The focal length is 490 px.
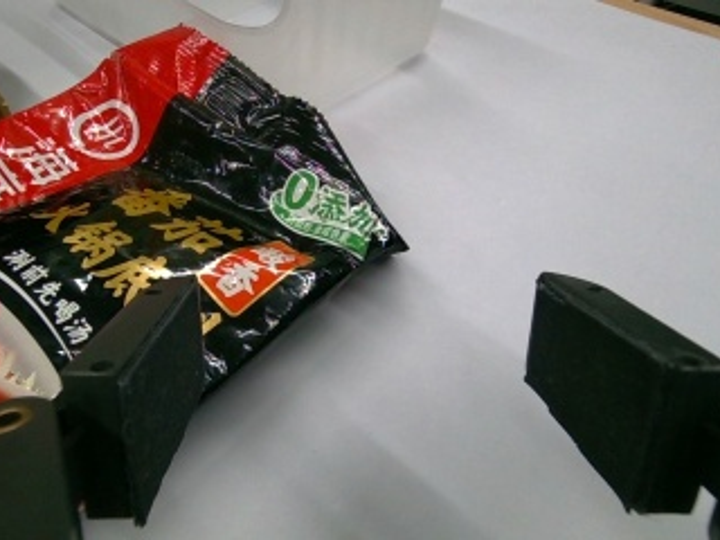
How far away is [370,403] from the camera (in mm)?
145

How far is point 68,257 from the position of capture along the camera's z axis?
13.0 centimetres

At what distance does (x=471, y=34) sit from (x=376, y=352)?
8.92 inches

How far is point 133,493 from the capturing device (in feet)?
0.200

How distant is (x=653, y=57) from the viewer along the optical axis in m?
0.295

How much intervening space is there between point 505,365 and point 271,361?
0.074 m

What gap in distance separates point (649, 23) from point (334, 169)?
0.903 ft

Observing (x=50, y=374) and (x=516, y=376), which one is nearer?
(x=50, y=374)

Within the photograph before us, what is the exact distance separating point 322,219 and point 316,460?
0.234 feet

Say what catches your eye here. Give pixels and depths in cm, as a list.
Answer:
- sachet (129, 214): 14.8 cm

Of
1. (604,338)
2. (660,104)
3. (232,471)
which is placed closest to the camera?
(604,338)

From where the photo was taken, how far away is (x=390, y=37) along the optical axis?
0.775ft

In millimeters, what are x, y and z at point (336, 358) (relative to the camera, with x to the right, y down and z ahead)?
(-8, 28, 154)

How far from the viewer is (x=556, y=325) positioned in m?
0.093

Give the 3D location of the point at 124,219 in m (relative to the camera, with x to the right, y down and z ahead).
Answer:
(-0.073, -0.016, 0.146)

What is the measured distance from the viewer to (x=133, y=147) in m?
0.180

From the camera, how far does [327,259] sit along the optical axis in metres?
0.145

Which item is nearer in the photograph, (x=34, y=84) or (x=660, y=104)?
(x=34, y=84)
